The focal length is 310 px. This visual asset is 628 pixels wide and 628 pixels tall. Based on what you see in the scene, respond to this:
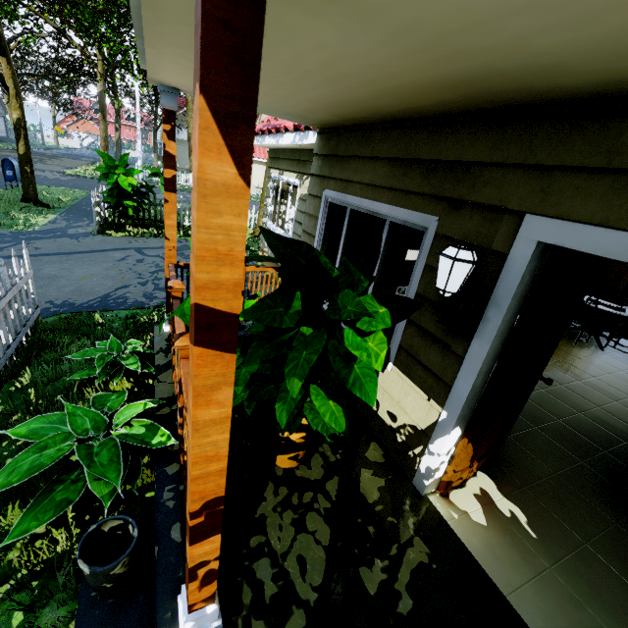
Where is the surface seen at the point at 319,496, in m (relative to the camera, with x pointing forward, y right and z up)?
(2.43, 0.04, -1.41)

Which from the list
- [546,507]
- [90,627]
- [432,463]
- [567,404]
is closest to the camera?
[90,627]

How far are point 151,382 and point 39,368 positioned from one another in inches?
48.3

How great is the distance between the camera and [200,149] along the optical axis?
2.38 ft

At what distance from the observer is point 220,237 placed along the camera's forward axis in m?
0.83

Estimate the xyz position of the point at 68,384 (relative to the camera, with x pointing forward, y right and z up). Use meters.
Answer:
(3.66, -2.87, -0.82)

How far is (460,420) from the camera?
2299mm

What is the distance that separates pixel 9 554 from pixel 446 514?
3136 millimetres

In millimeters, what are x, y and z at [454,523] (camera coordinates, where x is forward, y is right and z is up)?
(2414, 1083, -1611)

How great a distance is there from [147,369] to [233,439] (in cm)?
162

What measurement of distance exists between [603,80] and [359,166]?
220 centimetres

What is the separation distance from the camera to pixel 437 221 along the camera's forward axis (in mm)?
2395

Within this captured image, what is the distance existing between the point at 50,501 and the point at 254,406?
152cm

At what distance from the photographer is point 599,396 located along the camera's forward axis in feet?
15.2

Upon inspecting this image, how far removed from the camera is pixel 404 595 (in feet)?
6.32

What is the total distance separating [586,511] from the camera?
2.72 metres

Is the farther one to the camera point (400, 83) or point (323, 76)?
point (323, 76)

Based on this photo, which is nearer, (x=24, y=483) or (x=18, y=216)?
(x=24, y=483)

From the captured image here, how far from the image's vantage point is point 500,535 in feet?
7.84

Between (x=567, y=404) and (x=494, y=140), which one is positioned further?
(x=567, y=404)

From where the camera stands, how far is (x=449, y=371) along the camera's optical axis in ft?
7.64

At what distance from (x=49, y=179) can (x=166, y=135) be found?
2159cm

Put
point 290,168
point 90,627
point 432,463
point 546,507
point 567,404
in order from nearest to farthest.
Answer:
point 90,627, point 432,463, point 546,507, point 567,404, point 290,168
